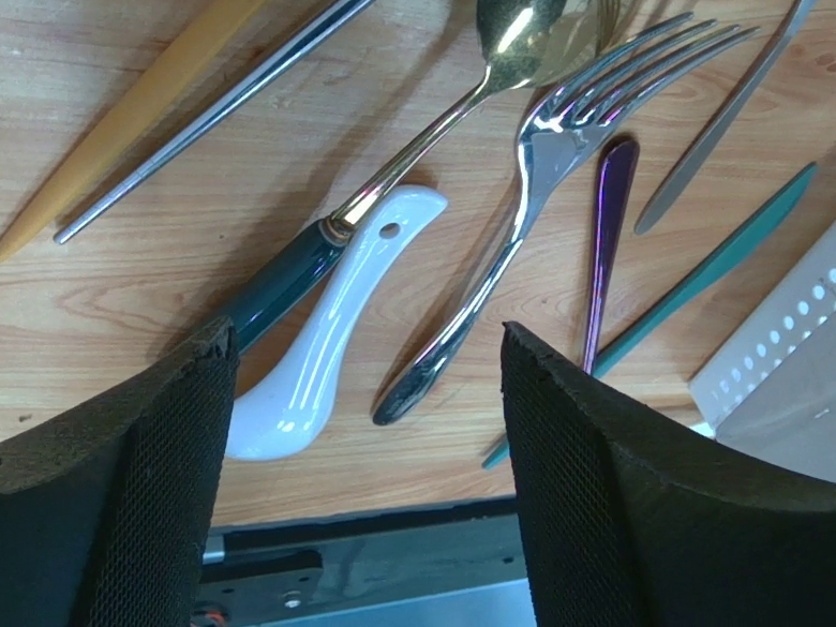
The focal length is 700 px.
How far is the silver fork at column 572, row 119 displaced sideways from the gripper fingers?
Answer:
My estimate is 51 millimetres right.
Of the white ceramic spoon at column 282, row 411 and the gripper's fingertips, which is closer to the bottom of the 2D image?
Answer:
The white ceramic spoon at column 282, row 411 is nearer the bottom of the 2D image than the gripper's fingertips.
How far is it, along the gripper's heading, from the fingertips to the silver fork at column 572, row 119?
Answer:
Roughly 55 millimetres.
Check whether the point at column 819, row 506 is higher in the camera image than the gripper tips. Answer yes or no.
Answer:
No.
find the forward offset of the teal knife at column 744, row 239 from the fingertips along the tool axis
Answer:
Close to 72 millimetres.
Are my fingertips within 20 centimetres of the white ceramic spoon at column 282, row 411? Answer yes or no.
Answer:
Yes.
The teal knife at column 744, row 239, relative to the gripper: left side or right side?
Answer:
My answer: right.
